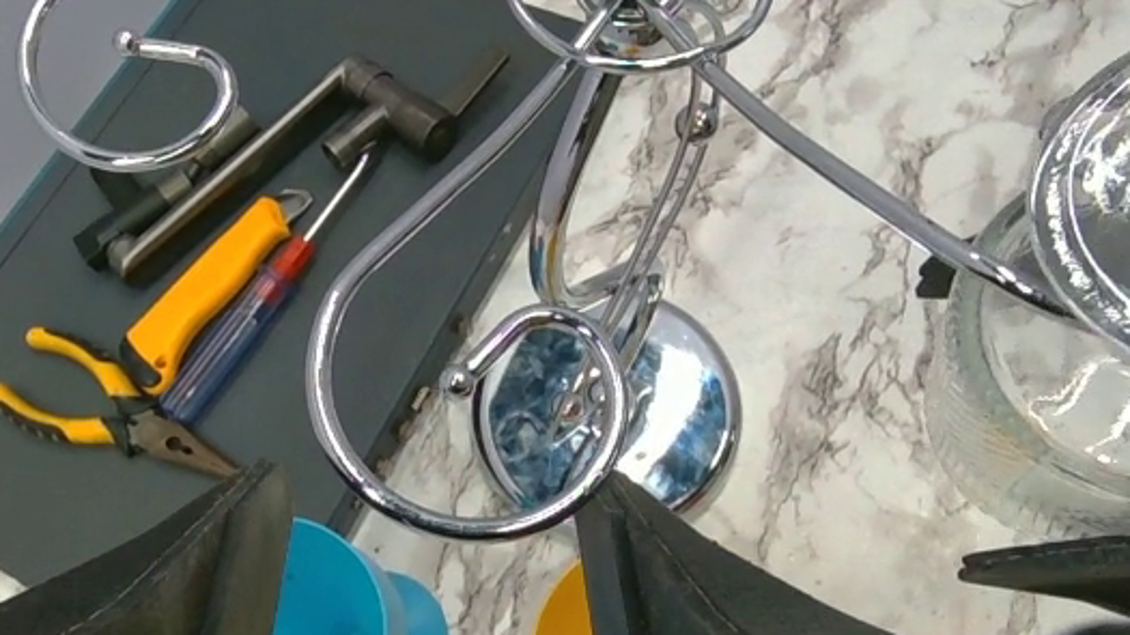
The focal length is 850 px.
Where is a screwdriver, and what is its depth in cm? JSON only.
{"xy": [227, 343], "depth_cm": 45.7}
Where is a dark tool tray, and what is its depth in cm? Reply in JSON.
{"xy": [39, 509], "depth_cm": 45.4}
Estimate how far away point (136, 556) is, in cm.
10.0
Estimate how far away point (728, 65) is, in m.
0.545
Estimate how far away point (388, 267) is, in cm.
47.6
